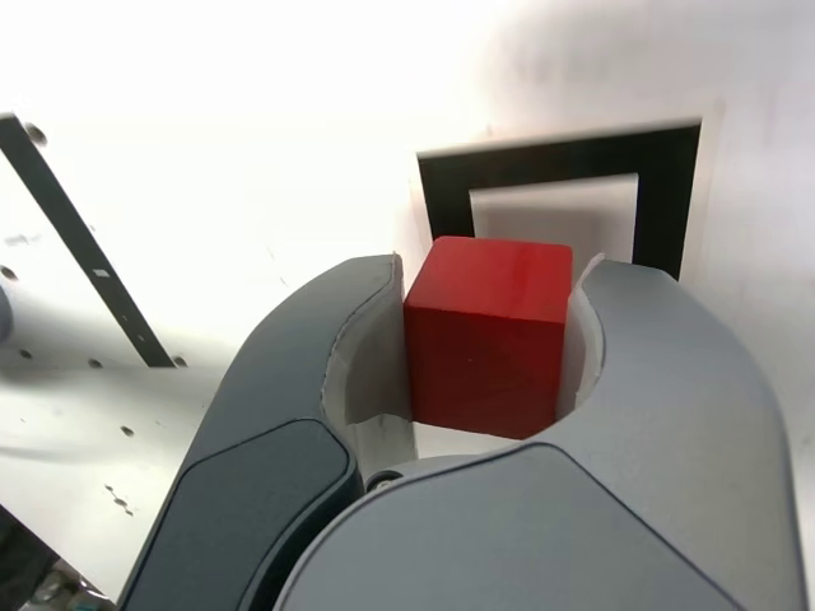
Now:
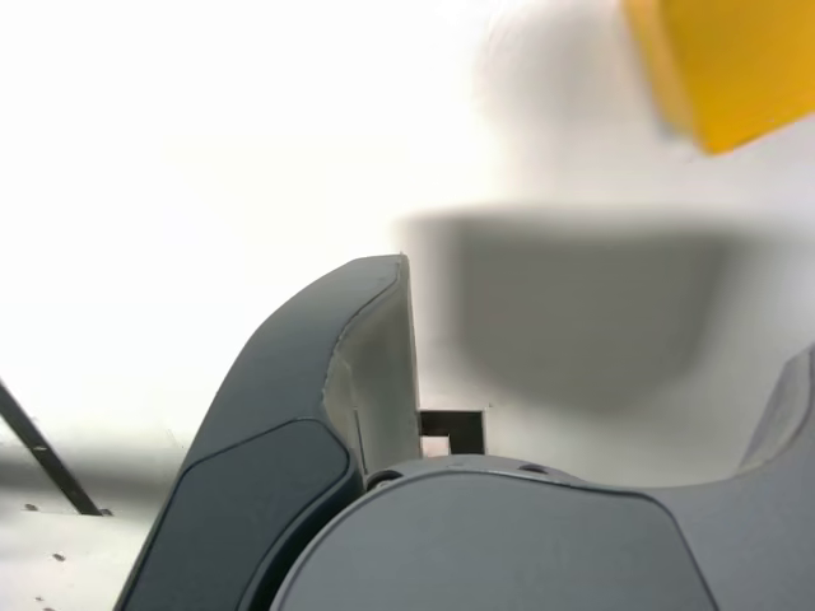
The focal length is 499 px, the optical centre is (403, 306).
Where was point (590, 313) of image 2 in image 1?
out of view
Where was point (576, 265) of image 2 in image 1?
out of view
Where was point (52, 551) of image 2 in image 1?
[120, 423]
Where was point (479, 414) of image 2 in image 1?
[697, 124]
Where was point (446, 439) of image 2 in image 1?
[638, 180]
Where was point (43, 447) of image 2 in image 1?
[104, 270]
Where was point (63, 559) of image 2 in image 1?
[131, 433]
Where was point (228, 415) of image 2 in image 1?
on the gripper
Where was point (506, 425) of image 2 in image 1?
[734, 140]
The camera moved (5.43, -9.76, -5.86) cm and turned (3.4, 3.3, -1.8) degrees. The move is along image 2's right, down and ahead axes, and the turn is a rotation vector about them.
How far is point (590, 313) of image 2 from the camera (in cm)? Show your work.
Same point in image 1: out of view, so can't triangulate
Estimated depth ~ 19.2 cm
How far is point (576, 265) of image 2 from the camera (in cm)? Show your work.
Same point in image 1: out of view, so can't triangulate
Estimated depth ~ 18.2 cm
